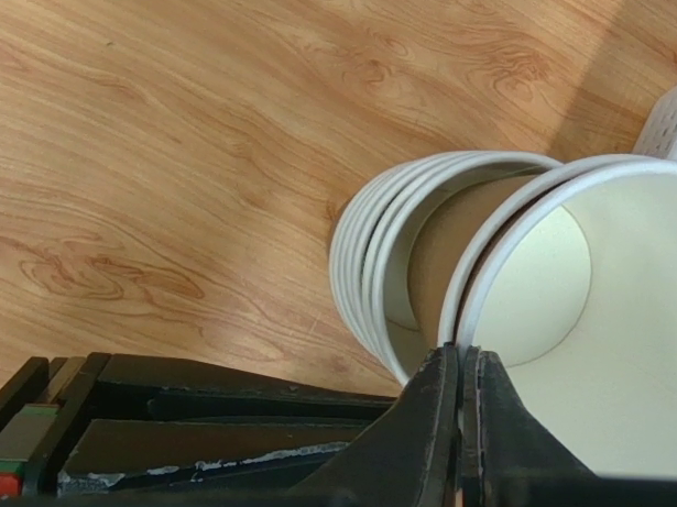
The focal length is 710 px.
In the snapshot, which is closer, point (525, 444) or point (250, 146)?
point (525, 444)

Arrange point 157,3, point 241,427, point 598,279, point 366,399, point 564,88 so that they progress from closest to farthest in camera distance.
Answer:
point 241,427
point 366,399
point 598,279
point 157,3
point 564,88

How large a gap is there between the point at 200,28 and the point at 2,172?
11.3 cm

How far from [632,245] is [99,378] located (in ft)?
0.45

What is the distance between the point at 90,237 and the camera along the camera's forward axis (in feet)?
1.20

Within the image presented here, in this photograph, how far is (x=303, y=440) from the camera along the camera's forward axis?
5.77 inches

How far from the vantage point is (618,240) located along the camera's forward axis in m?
0.19

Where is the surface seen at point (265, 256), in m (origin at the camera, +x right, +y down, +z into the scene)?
(-0.036, 0.002, 0.379)

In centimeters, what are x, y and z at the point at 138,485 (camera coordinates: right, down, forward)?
(-3.4, 4.0, 12.9)

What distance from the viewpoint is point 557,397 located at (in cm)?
19.9

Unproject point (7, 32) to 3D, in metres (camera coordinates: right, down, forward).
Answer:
(-0.145, -0.098, 0.348)

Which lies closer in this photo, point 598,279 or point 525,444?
point 525,444

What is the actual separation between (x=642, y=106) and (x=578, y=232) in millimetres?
247

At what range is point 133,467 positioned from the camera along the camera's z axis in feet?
0.43

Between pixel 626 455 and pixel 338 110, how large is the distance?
249mm

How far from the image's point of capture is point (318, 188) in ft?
1.24

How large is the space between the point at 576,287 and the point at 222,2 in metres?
0.24

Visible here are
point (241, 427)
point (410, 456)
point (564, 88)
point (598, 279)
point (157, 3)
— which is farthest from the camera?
point (564, 88)

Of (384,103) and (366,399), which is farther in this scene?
(384,103)

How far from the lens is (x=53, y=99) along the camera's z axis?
1.163 feet

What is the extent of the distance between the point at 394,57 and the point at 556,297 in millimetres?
210

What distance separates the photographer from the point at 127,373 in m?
0.17

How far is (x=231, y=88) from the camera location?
366 millimetres
